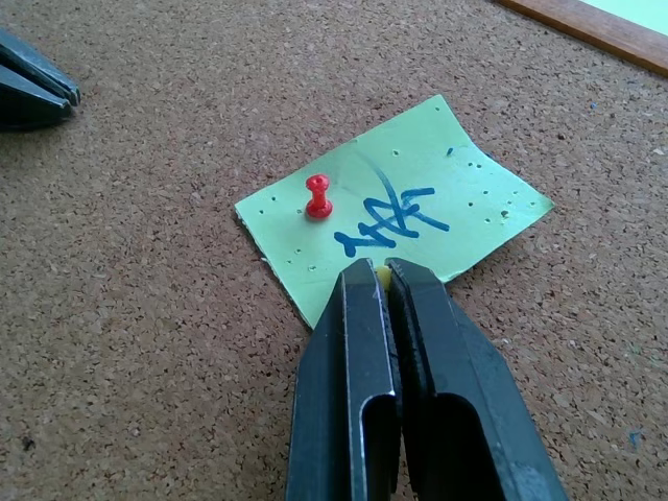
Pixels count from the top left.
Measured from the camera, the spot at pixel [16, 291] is 11 centimeters away.
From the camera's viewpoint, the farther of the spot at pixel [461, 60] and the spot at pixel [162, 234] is the spot at pixel [461, 60].
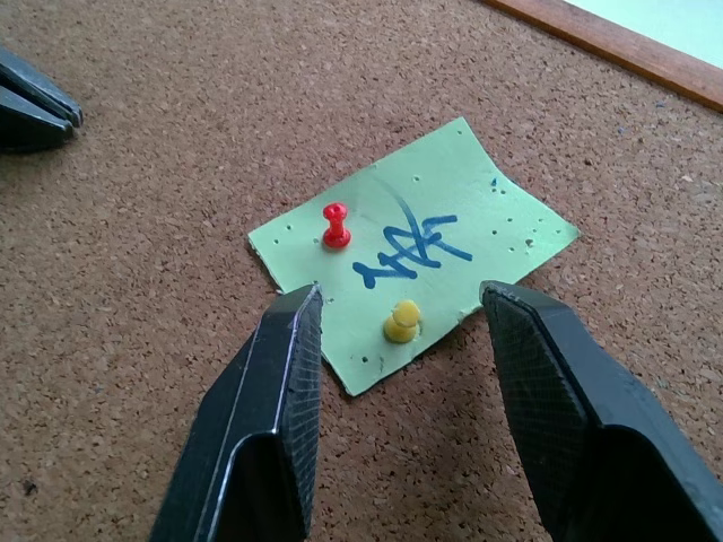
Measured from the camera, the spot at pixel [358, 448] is 10 centimeters away.
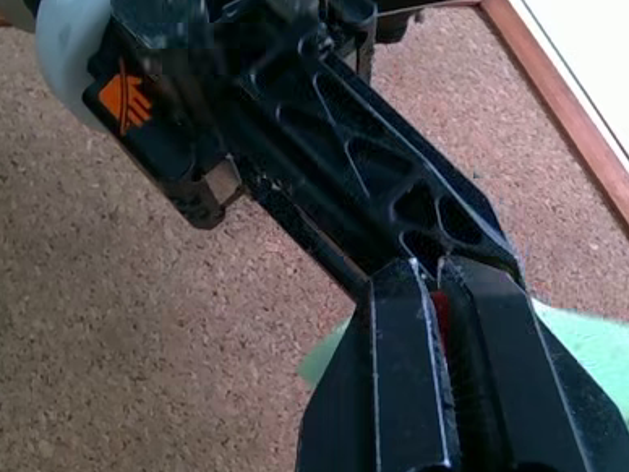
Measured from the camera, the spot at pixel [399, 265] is 9 centimeters away.
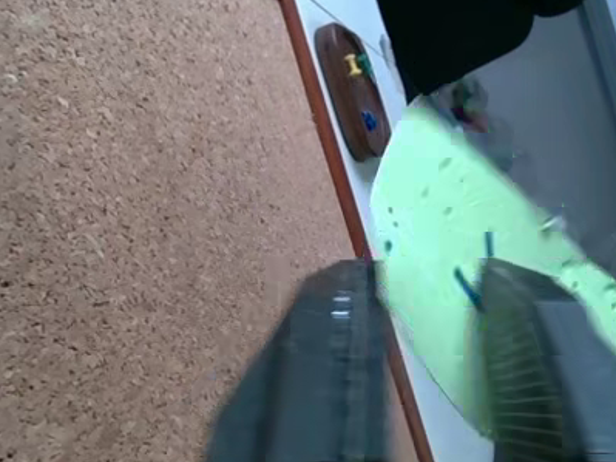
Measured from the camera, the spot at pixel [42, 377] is 11 centimeters away.
